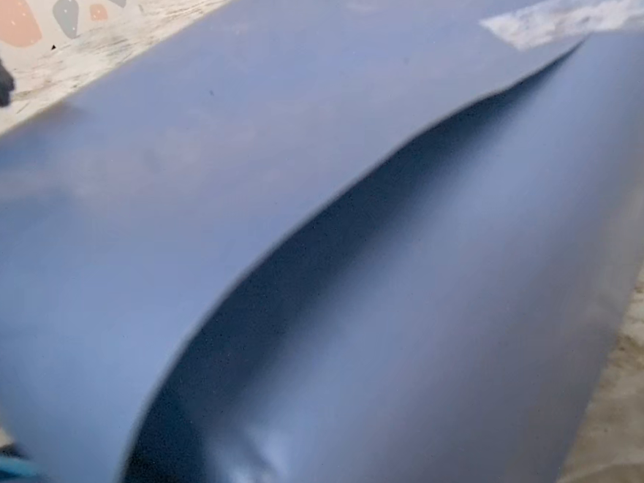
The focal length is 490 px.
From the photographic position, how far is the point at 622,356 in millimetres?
120

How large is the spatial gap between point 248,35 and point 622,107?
86 mm

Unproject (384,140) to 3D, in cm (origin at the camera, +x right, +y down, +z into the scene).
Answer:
(1.0, -1.4, 7.6)

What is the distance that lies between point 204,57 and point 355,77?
44 millimetres

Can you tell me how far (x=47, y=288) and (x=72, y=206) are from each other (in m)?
0.018

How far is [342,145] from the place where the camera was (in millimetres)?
78

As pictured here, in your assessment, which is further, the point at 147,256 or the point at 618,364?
the point at 618,364

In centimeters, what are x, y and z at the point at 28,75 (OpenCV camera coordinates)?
(-26.4, -13.8, 50.6)

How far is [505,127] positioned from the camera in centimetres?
7.7

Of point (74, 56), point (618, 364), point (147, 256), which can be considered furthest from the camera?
point (74, 56)

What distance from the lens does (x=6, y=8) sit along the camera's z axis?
1.908 ft

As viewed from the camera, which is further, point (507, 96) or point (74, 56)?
point (74, 56)

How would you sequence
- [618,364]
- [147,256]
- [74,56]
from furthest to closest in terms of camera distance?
[74,56] > [618,364] > [147,256]

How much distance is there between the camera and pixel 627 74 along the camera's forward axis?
0.084m

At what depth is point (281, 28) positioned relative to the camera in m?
0.126

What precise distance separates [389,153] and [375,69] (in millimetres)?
27

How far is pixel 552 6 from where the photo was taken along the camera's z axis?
0.321ft

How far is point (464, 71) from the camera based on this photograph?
8.7cm

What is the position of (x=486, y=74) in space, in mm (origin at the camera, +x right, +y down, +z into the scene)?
(29, -26, 85)

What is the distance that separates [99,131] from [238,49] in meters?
0.037

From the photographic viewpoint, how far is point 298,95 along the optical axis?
96mm

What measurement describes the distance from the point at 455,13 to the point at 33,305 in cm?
9.2
